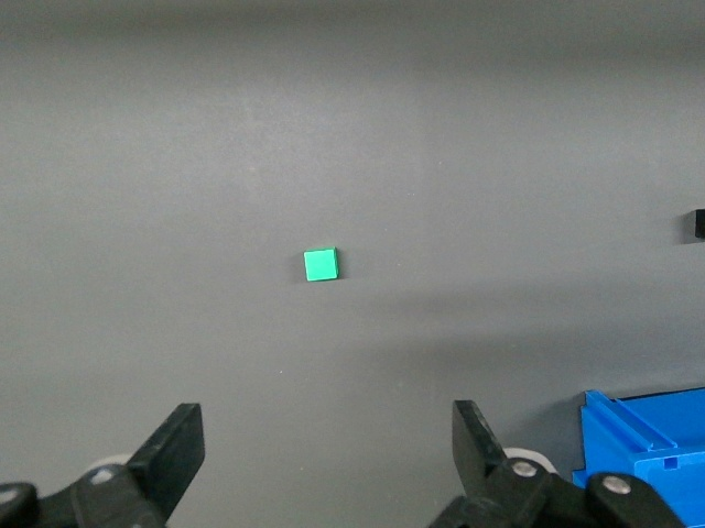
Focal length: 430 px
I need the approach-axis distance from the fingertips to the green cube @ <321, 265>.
Approximately 37.1 centimetres.
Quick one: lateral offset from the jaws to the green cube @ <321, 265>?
3.4 centimetres to the left.
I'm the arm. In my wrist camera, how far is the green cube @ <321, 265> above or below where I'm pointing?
3.4 centimetres up.
